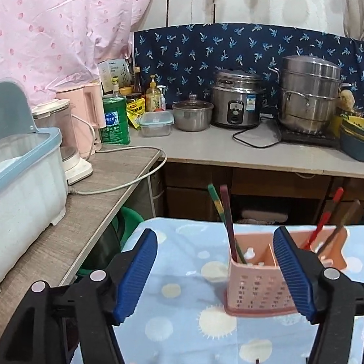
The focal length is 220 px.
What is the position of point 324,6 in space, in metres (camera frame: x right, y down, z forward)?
(0.789, -1.041, 0.793)

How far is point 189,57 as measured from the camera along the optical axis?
1.11m

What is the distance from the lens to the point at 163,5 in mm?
1039

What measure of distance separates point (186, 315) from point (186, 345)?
56 millimetres

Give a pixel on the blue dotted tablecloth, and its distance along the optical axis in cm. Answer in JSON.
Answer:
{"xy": [177, 302], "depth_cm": 35.1}

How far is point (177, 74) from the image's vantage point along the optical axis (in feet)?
3.91

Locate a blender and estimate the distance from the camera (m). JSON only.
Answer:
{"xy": [69, 143], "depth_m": 0.622}

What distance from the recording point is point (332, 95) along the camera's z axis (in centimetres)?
70.6

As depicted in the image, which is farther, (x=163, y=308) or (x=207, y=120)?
(x=207, y=120)

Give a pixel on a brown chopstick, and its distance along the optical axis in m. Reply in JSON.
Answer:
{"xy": [339, 227], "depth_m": 0.237}

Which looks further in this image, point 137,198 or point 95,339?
point 137,198

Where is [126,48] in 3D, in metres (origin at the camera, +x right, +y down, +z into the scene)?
(-0.350, -0.765, 1.105)

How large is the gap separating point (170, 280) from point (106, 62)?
3.493 ft

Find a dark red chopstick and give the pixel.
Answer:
(228, 219)

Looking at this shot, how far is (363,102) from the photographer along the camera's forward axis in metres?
0.84

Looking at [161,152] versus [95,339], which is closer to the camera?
[95,339]

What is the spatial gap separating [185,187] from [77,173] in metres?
0.49

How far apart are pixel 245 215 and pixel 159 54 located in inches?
41.42

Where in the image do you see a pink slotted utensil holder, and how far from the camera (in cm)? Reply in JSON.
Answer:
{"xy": [257, 281], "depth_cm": 26.0}

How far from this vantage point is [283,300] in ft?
0.93

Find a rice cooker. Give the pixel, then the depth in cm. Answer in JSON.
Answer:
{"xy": [239, 100], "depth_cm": 89.7}

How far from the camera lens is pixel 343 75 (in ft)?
2.88

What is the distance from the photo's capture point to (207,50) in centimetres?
105.5
